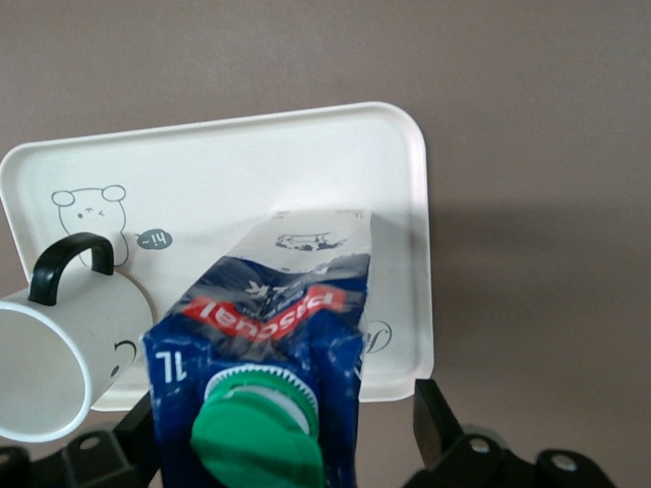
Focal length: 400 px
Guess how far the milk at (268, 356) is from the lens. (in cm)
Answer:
10.1cm
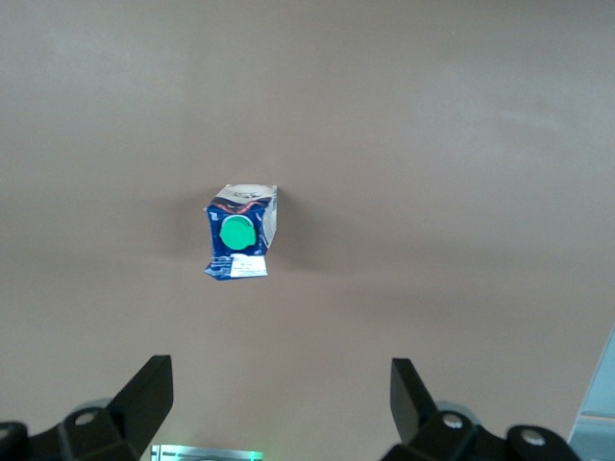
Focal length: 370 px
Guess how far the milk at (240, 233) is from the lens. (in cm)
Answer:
33.8cm
